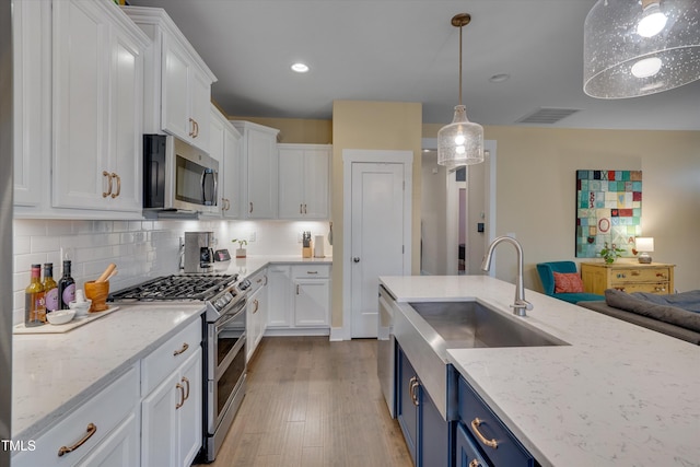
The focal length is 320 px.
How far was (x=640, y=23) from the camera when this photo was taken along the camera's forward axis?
108 centimetres

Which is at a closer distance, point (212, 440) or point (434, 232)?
point (212, 440)

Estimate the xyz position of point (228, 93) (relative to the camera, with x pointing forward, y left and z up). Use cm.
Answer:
(348, 133, 153)

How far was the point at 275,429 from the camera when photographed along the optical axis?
208 cm

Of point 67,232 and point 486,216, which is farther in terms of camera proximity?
point 486,216

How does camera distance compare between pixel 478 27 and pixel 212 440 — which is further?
pixel 478 27

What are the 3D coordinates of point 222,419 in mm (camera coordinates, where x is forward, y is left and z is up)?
(1913, 764, -1115)

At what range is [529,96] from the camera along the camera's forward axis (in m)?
3.51

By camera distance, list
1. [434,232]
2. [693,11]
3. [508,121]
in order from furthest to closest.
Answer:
[434,232]
[508,121]
[693,11]

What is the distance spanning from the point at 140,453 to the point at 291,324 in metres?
2.59

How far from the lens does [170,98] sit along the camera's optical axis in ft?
5.91

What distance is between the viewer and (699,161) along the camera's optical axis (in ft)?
15.5

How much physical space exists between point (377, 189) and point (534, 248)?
8.47ft

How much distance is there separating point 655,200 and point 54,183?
668 centimetres

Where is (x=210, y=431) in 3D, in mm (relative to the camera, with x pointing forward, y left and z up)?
(1769, 773, -1097)

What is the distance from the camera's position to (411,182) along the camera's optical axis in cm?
375

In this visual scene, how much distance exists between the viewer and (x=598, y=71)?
1.23 m

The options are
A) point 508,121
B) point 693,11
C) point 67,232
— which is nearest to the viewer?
point 693,11

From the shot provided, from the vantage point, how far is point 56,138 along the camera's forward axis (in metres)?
1.15

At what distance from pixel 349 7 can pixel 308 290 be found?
2.74 meters

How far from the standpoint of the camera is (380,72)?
2992 mm

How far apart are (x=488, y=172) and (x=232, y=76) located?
11.4 ft

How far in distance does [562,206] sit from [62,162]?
17.6 feet
